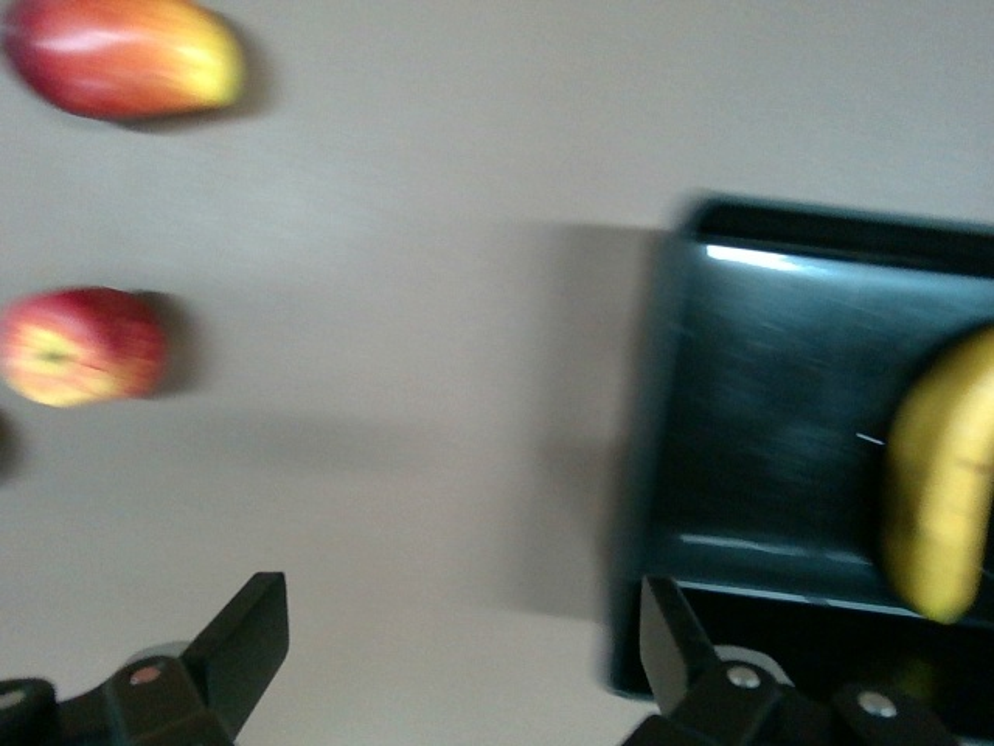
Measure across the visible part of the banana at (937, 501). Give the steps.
Real span ≈ 15.7 cm
Endpoints: (932, 618), (945, 351)
Span in the image = sqrt((945 - 932)^2 + (618 - 351)^2) = 267 px
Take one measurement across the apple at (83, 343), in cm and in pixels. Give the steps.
Real span ≈ 6.3 cm
Endpoints: (83, 288), (83, 403)
Span in the image = 403 - 288 = 115 px
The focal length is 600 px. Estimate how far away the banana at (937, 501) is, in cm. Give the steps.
Depth = focal length * real span / span in the image = 600 * 15.7 / 267 = 35.3 cm
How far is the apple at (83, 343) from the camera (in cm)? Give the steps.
Depth = focal length * real span / span in the image = 600 * 6.3 / 115 = 32.9 cm
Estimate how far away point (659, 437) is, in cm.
37.1
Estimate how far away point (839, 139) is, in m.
0.330
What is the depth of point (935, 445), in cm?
32.8
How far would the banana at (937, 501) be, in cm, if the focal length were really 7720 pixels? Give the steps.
Depth = focal length * real span / span in the image = 7720 * 15.7 / 267 = 453.9 cm
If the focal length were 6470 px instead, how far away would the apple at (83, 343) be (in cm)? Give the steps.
Depth = focal length * real span / span in the image = 6470 * 6.3 / 115 = 354.4 cm
